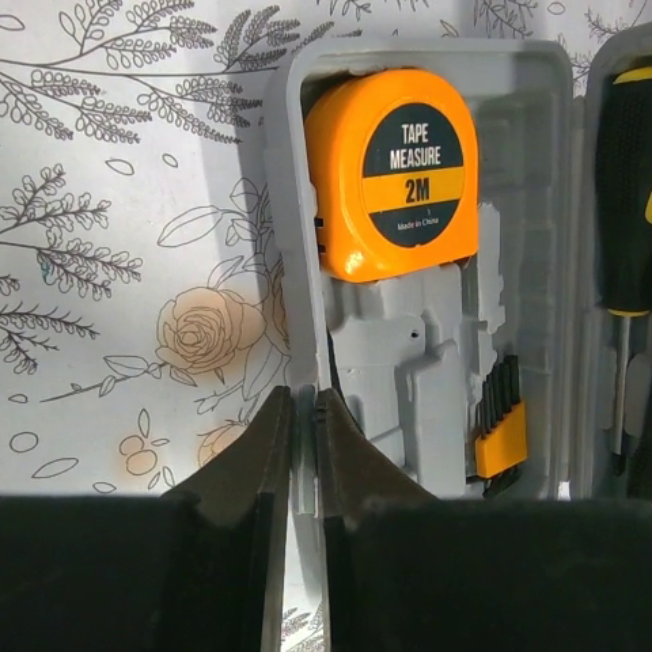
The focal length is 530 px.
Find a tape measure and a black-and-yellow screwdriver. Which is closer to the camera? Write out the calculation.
Tape measure: pixel (391, 146), depth ≈ 13.7 cm
Black-and-yellow screwdriver: pixel (640, 143), depth ≈ 15.9 cm
Comparison: 13.7 < 15.9
Closer to the camera: tape measure
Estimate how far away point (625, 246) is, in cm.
16.9
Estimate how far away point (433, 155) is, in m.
0.145
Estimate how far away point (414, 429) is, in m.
0.177
